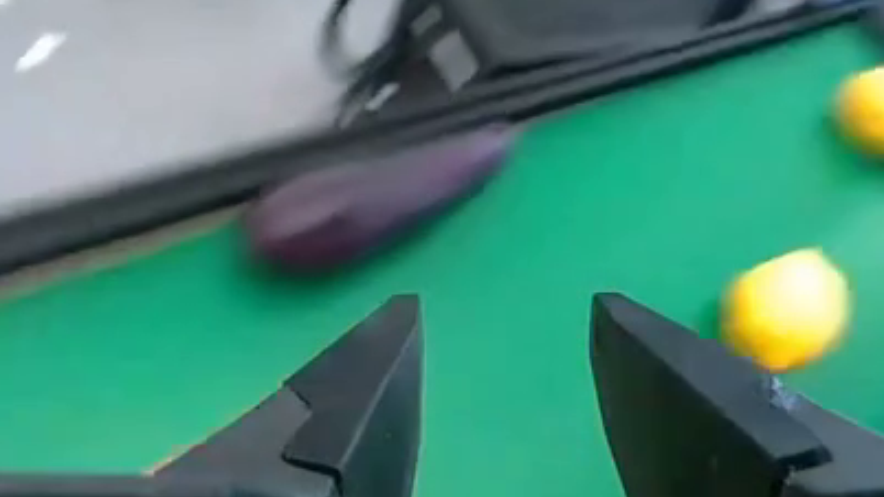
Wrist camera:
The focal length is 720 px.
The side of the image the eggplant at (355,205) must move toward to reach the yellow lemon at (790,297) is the right.
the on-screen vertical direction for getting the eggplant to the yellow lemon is down
